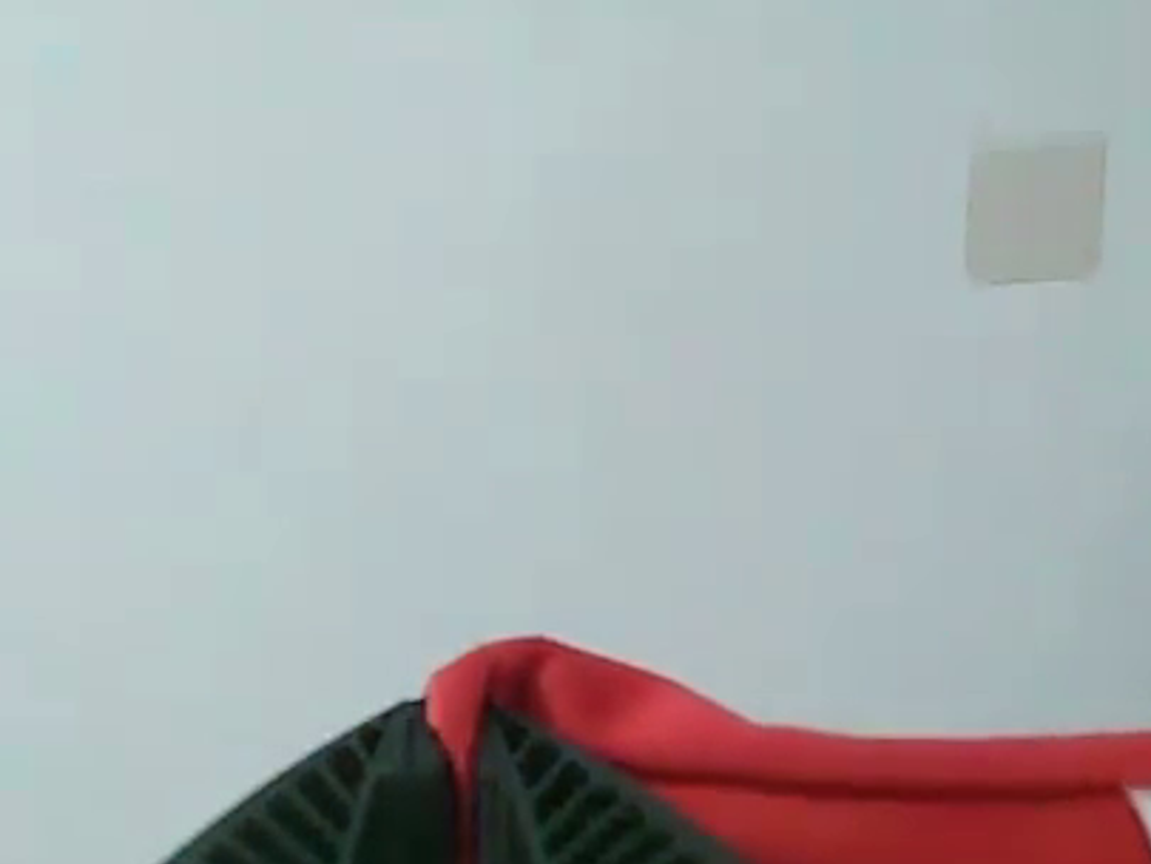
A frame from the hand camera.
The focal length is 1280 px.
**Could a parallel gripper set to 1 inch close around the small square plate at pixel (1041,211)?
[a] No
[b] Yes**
[a]

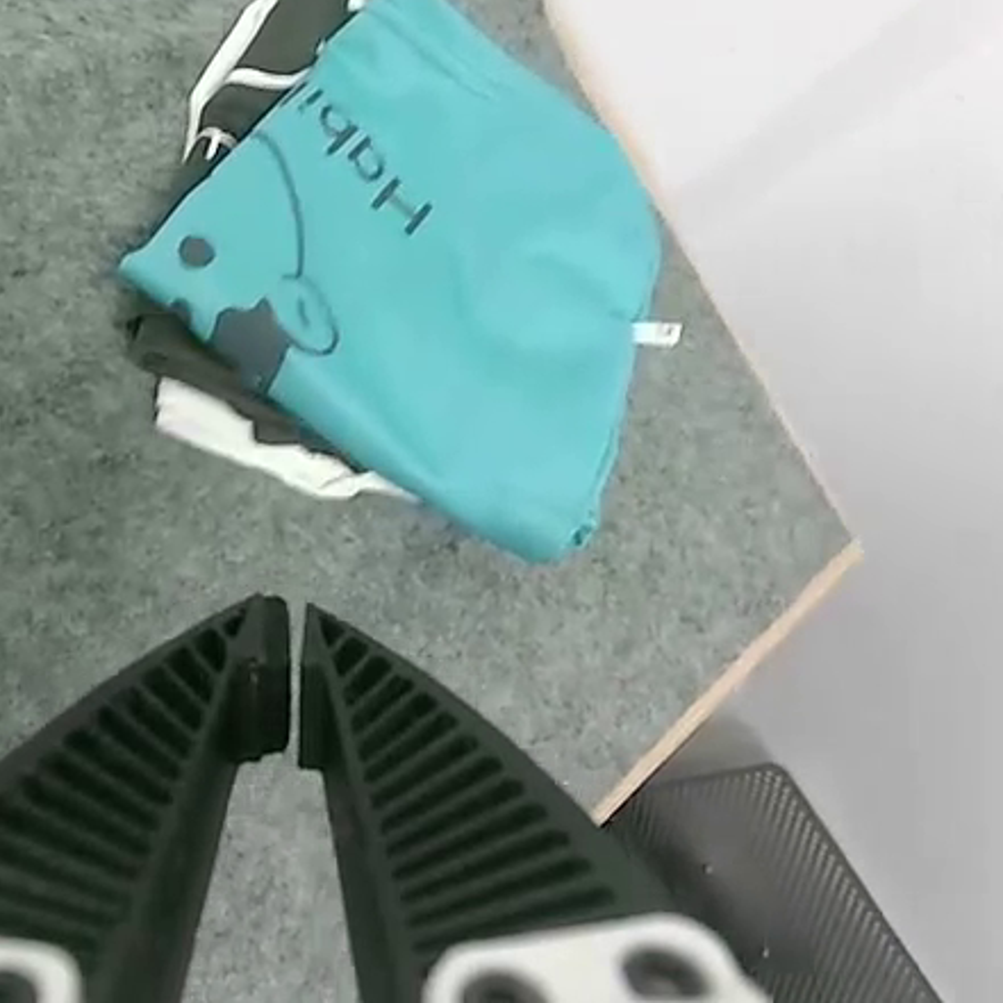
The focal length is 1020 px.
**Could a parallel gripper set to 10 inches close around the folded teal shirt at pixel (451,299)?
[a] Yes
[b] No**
[a]

